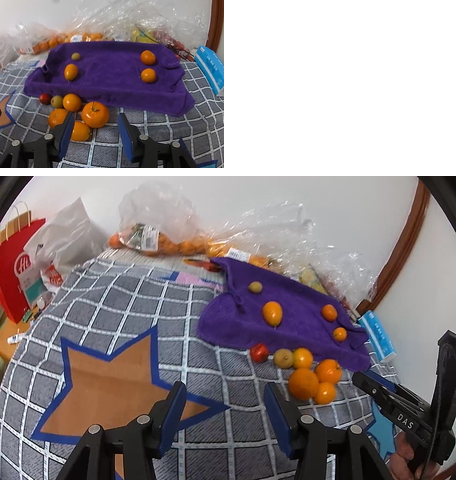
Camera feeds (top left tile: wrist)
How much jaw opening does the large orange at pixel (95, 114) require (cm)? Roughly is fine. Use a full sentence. From the image, the width of the large orange at pixel (95, 114) is estimated at 4 centimeters.
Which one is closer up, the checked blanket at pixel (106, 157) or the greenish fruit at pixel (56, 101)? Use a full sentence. From the camera's viewpoint, the closer of the checked blanket at pixel (106, 157) and the greenish fruit at pixel (56, 101) is the checked blanket.
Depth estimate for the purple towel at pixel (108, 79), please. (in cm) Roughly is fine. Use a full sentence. From the lens, the purple towel at pixel (108, 79) is about 25 centimeters away.
